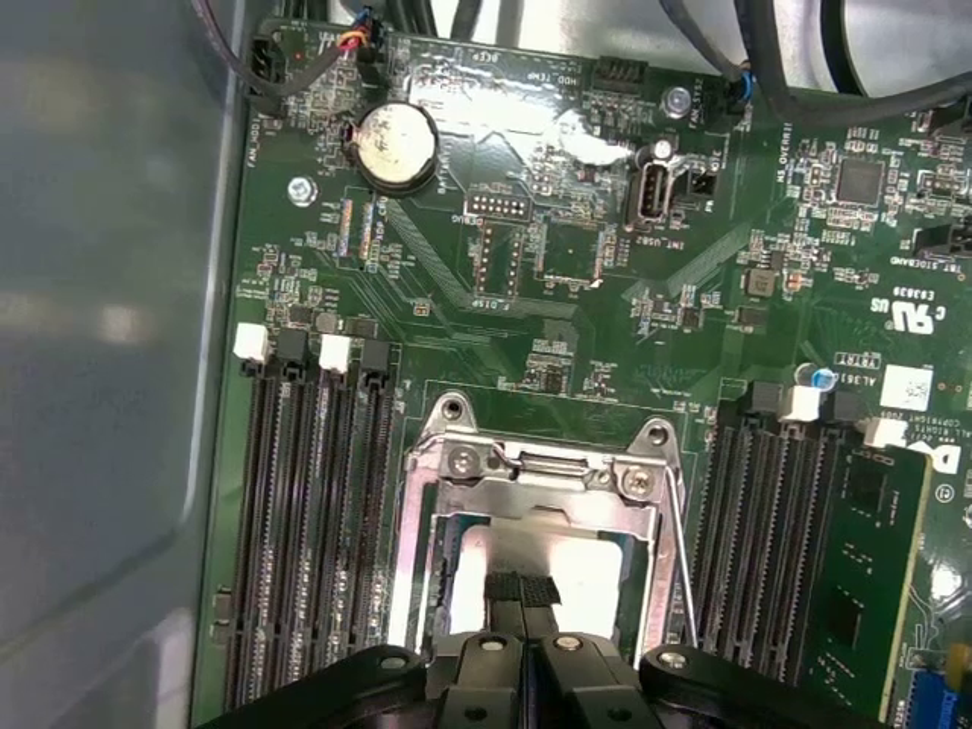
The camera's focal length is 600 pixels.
For a two-finger grasp, how wide is the round coin battery? Give it in centimeters. Reply in plain English. I'd estimate 2.4 centimeters.
From the camera, how far is the cpu? Give it in centimeters. Reply in plain English. That's 15.9 centimeters.
What's the range from the camera to the round coin battery? Give it in centimeters. Reply in plain English. 15.4 centimeters.
